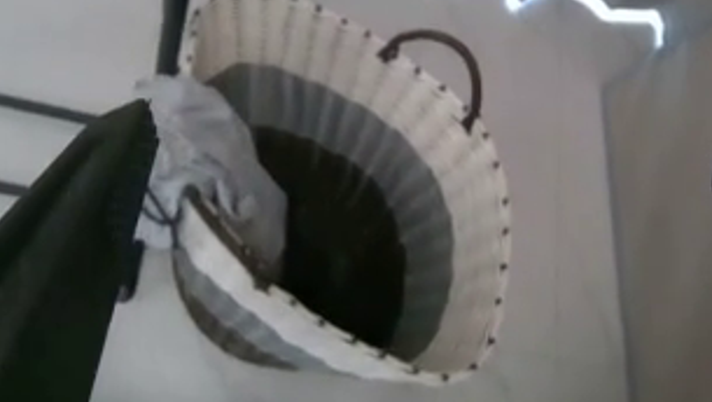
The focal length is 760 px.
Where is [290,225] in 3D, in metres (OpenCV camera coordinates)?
(-0.101, 0.036, 1.179)

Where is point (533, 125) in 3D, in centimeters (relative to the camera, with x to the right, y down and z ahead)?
(35.8, -15.4, 151.1)

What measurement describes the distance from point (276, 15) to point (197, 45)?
124 millimetres

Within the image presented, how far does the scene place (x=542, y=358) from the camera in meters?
1.348

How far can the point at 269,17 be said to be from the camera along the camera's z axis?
94.7 cm

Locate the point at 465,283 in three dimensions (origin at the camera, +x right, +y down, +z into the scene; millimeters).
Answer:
(136, 102, 944)

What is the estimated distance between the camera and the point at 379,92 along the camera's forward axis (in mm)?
983

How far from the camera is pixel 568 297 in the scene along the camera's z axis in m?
1.403

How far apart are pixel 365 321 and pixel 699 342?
1.874ft

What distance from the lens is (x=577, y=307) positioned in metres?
1.402

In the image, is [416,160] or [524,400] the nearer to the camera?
[416,160]

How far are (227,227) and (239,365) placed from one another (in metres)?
0.478

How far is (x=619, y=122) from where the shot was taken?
154.1 centimetres

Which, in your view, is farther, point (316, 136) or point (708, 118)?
point (708, 118)

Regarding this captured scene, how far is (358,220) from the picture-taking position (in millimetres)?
1176

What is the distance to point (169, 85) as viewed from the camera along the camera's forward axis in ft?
2.645

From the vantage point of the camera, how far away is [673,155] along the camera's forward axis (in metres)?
1.394

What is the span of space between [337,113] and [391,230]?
0.203 metres

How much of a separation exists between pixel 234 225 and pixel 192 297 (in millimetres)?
304

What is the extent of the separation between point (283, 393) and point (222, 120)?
1.802ft
